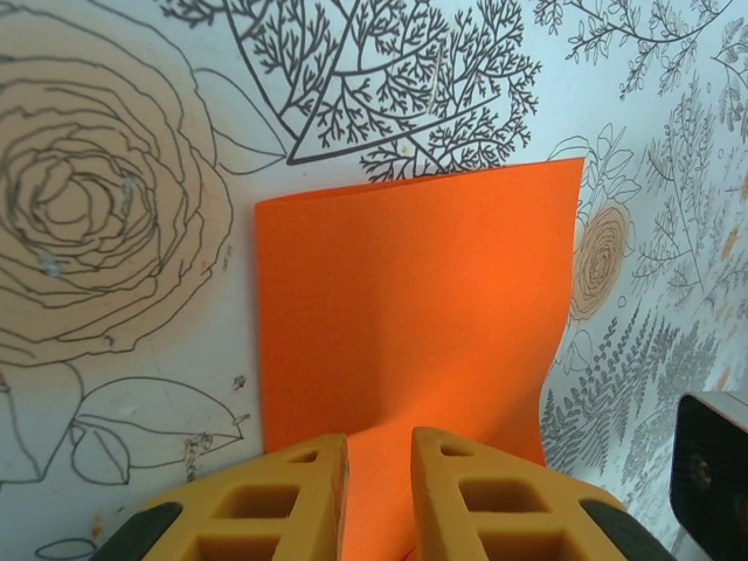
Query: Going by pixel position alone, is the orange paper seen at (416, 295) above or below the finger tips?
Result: The orange paper seen at (416, 295) appears above the finger tips in the frame.
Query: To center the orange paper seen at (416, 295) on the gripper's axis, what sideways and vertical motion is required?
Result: You'd go 8 mm right and 29 mm up.
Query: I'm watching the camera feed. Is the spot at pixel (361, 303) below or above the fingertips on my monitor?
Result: The spot at pixel (361, 303) appears above the fingertips in the shot.
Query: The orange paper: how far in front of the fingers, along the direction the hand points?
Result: 13 mm in the pointing direction.
